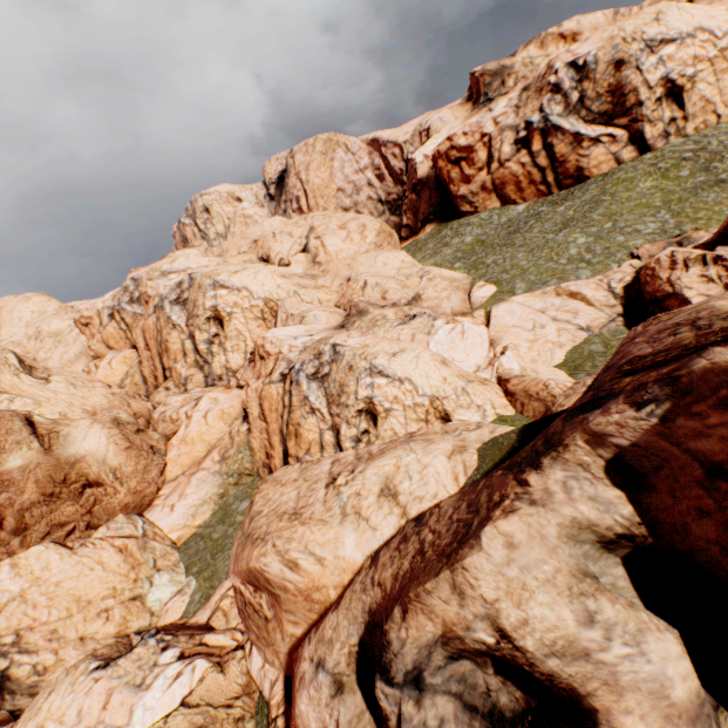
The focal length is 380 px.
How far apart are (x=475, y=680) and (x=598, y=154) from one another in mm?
54572

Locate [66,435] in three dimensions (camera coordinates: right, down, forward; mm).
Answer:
(-18464, 4423, 23023)

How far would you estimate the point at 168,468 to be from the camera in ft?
93.8

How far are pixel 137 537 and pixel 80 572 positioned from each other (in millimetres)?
3413

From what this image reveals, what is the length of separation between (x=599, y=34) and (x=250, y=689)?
65174mm

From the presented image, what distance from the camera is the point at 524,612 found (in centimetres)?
273

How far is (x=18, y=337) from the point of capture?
193 feet

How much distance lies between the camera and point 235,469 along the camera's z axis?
26.8 meters

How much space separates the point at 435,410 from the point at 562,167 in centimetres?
4024

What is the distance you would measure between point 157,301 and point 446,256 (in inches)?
1441

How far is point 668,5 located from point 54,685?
71934 mm

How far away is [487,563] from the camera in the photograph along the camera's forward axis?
9.61ft

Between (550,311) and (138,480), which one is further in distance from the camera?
(550,311)

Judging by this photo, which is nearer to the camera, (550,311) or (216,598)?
(216,598)

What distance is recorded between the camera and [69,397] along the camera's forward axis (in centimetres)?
2836

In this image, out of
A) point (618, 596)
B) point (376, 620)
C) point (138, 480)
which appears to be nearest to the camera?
point (618, 596)

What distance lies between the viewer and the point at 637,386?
3.21 metres

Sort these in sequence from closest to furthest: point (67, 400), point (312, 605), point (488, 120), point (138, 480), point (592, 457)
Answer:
point (592, 457)
point (312, 605)
point (138, 480)
point (67, 400)
point (488, 120)

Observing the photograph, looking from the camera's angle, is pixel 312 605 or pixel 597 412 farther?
pixel 312 605

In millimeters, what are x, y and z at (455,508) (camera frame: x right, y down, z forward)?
(1058, 1669, 4353)

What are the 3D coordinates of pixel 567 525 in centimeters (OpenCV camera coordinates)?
(169, 134, 312)

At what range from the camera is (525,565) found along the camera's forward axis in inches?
115

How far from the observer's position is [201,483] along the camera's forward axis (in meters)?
26.5
